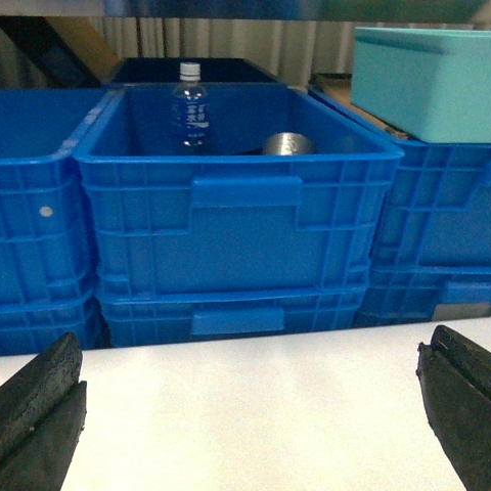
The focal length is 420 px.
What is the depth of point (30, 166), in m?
0.36
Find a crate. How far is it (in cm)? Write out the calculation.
Position in the image: (224, 222)
Endpoints: (89, 196), (392, 176)
Apparent span = √((392 − 89)² + (196 − 176)²) = 304 px
True span ≈ 29.6 cm
Depth = focal length × true span ÷ apparent span = 420 × 29.6 ÷ 304 = 40.9 cm
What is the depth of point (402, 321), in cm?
56.0
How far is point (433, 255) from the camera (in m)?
0.51
